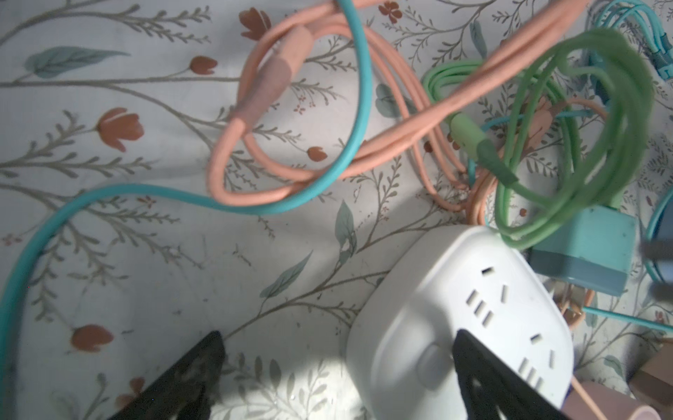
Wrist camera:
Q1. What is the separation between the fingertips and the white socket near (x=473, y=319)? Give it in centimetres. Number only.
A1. 5.9

